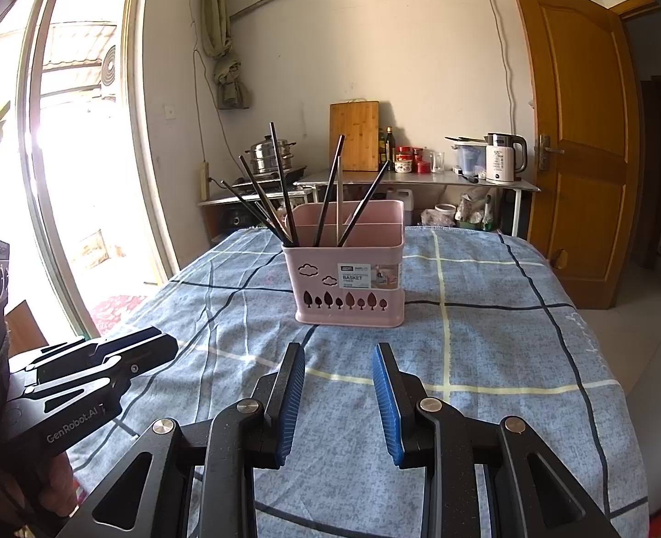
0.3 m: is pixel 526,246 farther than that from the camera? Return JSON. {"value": true}
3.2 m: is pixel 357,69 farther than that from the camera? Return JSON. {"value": false}
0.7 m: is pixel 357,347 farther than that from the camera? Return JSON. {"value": false}
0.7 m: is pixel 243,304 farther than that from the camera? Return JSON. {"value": false}
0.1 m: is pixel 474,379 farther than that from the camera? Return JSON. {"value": true}
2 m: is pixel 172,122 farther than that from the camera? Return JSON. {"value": false}
